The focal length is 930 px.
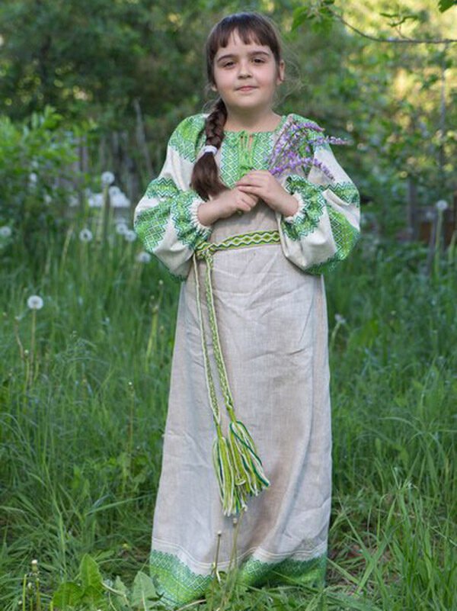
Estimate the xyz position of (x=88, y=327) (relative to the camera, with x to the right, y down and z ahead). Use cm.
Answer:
(-63, 10, 420)

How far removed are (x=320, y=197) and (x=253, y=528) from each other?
928 millimetres

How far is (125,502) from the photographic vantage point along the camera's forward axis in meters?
2.91

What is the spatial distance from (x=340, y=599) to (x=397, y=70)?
235 inches

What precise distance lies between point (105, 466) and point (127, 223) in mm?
2846

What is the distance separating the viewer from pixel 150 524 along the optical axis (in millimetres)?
3004

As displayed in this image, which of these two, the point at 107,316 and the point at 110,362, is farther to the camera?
the point at 107,316

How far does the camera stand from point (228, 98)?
8.11 ft

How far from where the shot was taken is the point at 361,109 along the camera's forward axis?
6543 millimetres

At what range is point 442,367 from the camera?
3537 millimetres

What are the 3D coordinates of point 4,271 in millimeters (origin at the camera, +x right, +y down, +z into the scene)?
(-1160, -177, 4812)

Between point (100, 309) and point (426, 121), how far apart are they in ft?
9.40

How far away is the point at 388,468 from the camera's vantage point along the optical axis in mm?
3047

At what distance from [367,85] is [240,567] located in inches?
186

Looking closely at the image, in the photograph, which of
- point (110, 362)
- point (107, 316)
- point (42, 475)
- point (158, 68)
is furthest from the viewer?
point (158, 68)

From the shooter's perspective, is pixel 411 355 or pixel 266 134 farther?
pixel 411 355

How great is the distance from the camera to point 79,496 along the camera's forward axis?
9.73 ft

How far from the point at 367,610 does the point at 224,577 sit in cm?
45

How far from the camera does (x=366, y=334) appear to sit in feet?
13.7

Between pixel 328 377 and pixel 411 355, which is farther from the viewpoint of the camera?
pixel 411 355

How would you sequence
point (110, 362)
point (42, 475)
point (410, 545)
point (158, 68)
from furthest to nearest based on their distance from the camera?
point (158, 68)
point (110, 362)
point (42, 475)
point (410, 545)

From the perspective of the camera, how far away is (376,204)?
20.7 feet

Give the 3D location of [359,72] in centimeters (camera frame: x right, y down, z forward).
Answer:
(103, -183, 732)
